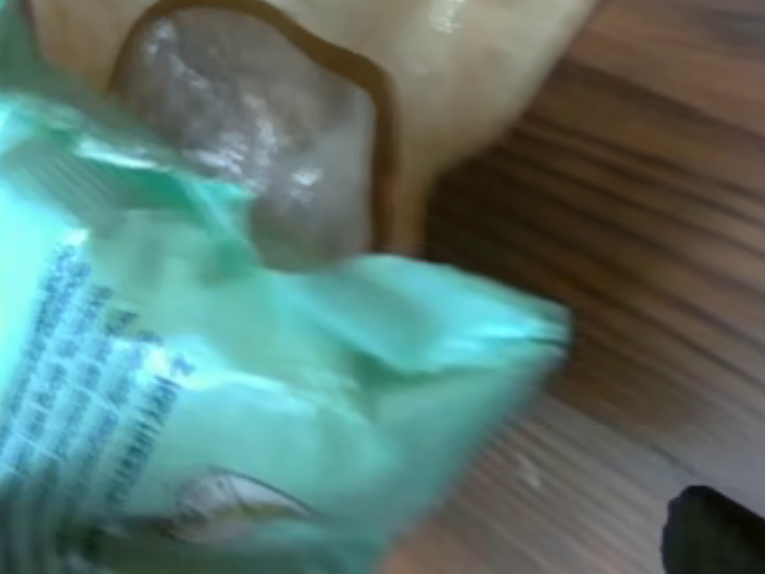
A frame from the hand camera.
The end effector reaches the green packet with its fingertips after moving 13 mm left, 26 mm up and 12 mm back.
